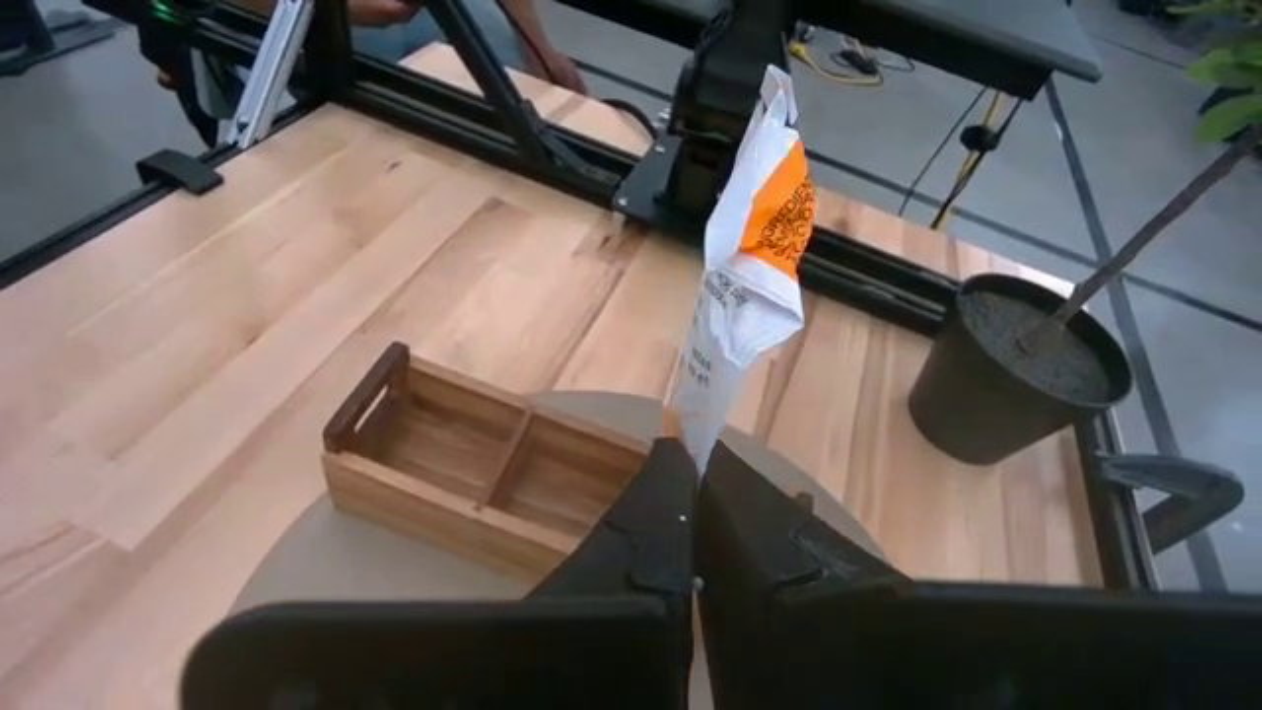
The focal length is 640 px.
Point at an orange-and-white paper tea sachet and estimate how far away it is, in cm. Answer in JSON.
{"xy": [746, 316], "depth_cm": 9.4}
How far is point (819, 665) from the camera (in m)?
0.051
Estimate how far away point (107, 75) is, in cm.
197.5
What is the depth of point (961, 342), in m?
0.416
